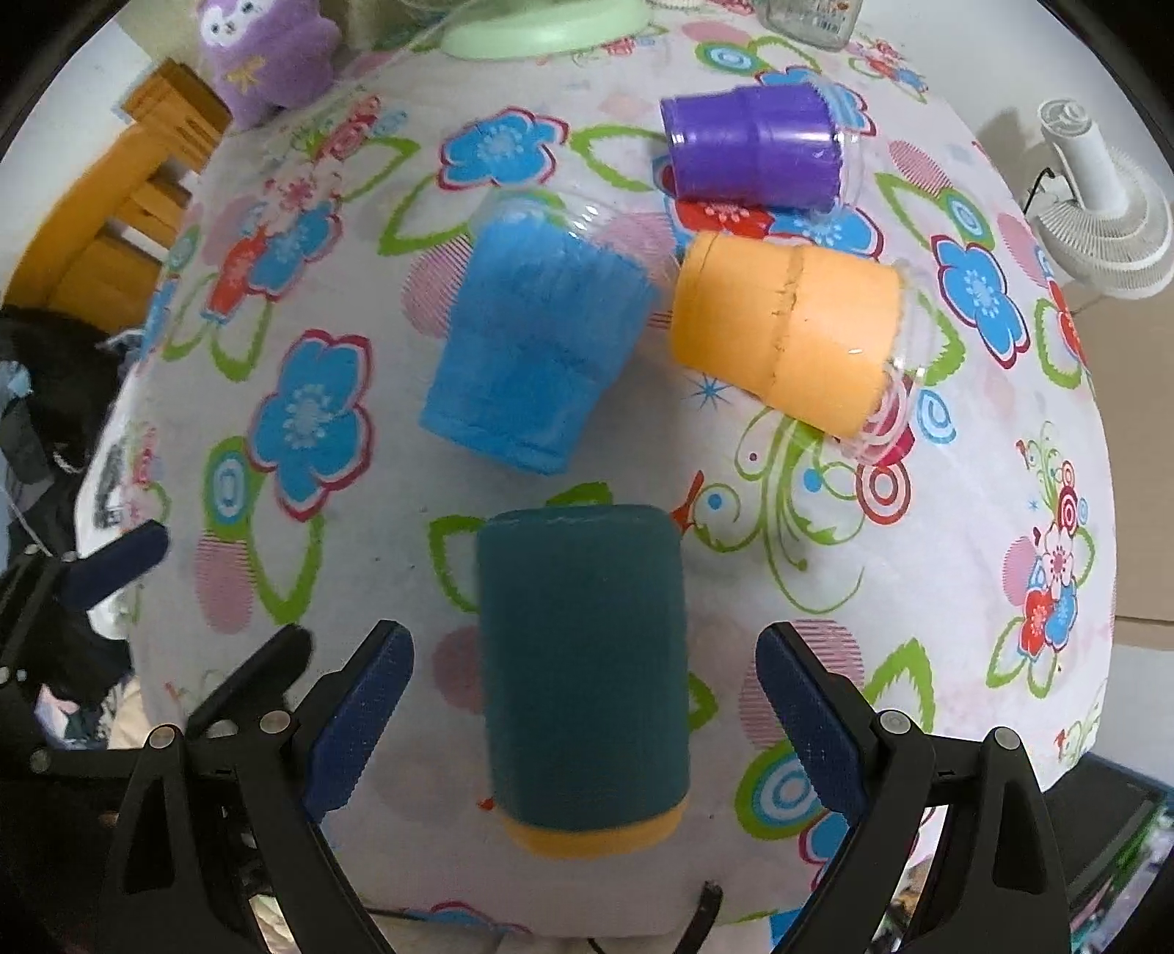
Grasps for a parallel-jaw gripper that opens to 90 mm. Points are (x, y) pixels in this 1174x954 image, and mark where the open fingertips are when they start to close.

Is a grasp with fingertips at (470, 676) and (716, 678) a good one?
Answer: Yes

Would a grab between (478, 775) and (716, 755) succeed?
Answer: Yes

